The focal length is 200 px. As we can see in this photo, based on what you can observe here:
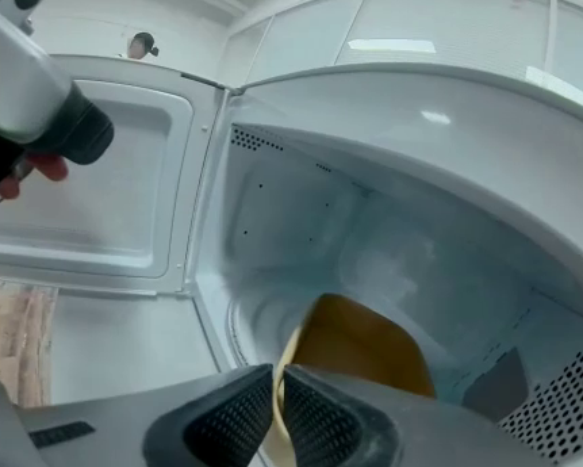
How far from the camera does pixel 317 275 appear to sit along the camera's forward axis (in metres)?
0.340

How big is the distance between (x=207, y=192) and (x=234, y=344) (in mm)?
149

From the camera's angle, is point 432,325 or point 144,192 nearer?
point 144,192

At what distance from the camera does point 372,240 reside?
0.341 m

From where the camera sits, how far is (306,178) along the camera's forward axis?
0.263 metres

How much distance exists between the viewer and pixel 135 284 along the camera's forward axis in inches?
7.83

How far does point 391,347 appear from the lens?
0.164 meters

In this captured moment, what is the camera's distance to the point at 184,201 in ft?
0.624

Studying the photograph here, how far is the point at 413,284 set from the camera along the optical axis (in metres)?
0.289

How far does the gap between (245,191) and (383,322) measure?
0.199 metres

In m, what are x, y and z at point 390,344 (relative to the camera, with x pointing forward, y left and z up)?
(0.166, -0.095, -0.102)

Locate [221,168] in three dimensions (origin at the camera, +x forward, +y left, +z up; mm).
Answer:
(189, 67, 64)

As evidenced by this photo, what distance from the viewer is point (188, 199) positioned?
0.192 m

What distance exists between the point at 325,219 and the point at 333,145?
0.235 metres

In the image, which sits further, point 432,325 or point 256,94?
point 432,325

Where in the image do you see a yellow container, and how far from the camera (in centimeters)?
(361, 339), 17.7 centimeters

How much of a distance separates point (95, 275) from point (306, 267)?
0.296 meters

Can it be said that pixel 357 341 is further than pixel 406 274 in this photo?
No
